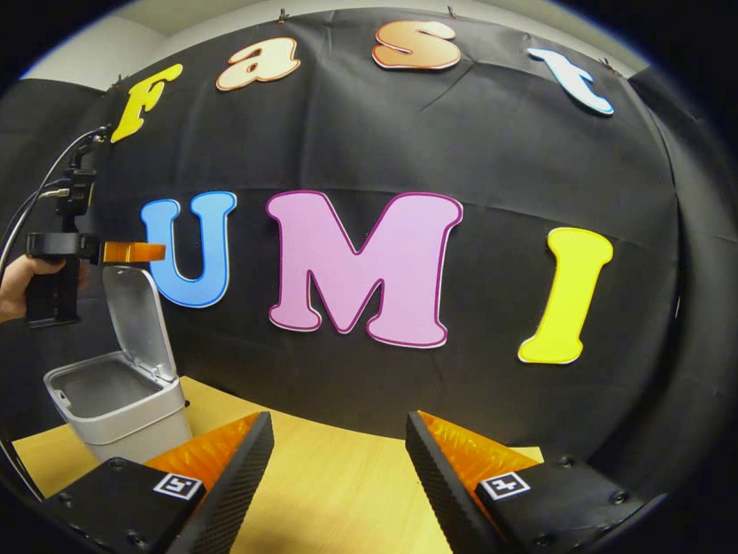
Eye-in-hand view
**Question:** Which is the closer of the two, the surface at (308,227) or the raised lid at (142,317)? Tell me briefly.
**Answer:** The raised lid at (142,317) sits closer.

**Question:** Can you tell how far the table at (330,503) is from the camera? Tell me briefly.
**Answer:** Its depth is about 34.0 cm.

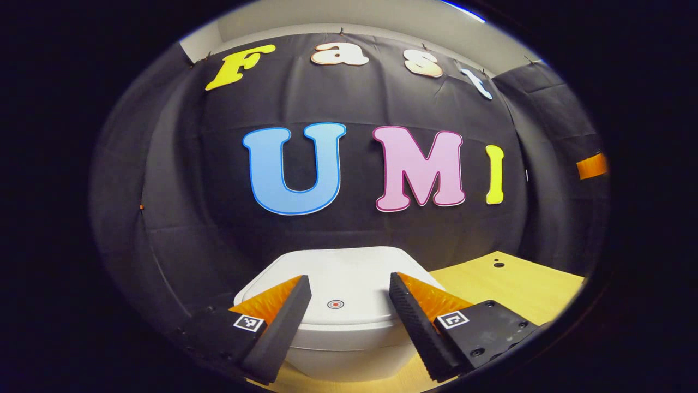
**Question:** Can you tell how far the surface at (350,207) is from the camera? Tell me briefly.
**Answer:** Its depth is about 53.7 cm.

